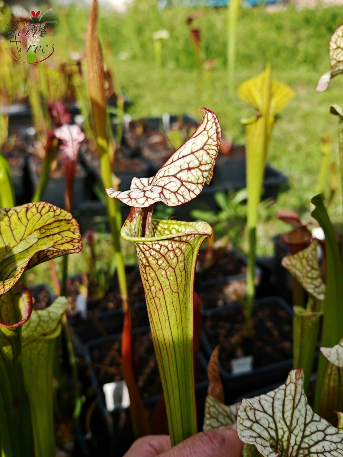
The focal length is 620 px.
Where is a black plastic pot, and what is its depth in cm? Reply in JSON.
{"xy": [257, 373], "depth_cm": 78.8}
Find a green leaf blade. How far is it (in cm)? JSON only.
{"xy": [172, 310], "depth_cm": 44.8}
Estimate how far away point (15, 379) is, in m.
0.47
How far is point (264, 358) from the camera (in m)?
0.84
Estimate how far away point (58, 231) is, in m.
0.45
